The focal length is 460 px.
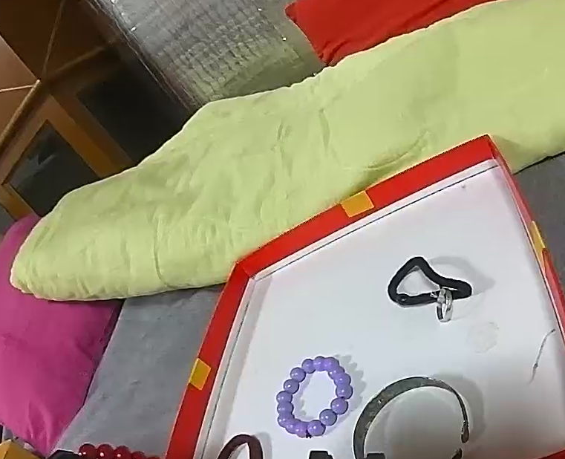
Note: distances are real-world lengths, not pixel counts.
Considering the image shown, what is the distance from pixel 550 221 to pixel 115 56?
1083 mm

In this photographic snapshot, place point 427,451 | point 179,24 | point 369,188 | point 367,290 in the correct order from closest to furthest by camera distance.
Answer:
point 427,451
point 367,290
point 369,188
point 179,24

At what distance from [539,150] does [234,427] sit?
31.5 cm

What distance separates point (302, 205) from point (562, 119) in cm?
23.8

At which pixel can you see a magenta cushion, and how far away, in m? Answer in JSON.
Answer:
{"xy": [21, 342], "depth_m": 0.568}

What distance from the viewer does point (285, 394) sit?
280 mm

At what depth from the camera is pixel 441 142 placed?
14.52 inches

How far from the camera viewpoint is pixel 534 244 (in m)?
0.24

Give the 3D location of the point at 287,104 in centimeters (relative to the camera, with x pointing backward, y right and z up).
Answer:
(-62.4, 0.4, 17.6)

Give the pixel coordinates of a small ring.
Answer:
(445,311)

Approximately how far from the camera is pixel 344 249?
38.6cm

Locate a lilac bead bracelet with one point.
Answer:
(318,398)

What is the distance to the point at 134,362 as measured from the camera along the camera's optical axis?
20.08 inches

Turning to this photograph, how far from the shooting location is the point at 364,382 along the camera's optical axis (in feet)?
0.83

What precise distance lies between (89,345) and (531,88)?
60.3cm

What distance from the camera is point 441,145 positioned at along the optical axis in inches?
14.50

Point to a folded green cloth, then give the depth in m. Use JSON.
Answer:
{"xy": [371, 116], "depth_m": 0.411}

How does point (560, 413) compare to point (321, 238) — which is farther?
point (321, 238)

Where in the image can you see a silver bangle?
[411,427]

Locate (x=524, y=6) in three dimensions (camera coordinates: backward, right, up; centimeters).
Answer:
(-36.8, 22.0, 23.7)

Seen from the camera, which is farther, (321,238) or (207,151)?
(207,151)

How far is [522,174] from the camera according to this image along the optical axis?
0.33 meters
